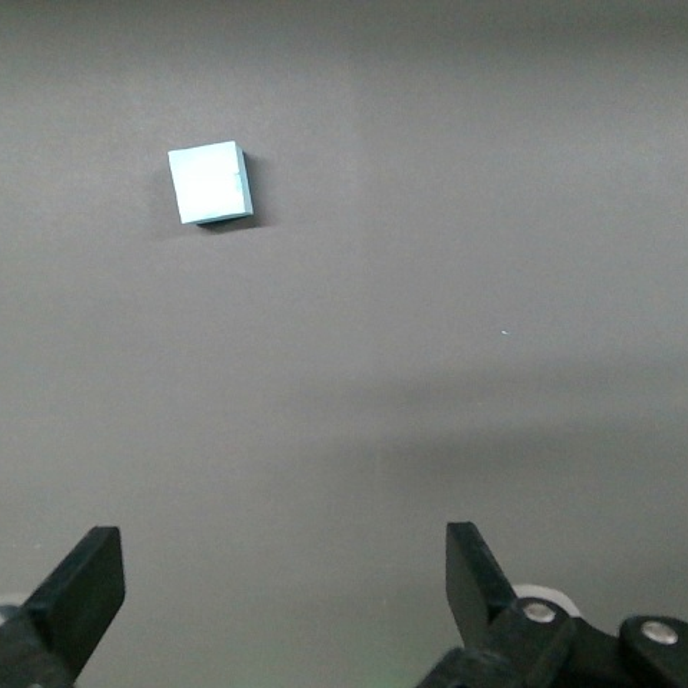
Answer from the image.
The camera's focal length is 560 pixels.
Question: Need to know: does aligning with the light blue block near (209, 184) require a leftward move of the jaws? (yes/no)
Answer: yes

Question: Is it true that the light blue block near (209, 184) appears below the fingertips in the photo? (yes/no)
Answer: no

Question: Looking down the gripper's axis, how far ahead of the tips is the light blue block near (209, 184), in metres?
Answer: 0.338

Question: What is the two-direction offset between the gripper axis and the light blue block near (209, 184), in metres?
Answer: left: 0.088; up: 0.179

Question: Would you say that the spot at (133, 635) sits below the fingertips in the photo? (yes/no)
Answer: yes

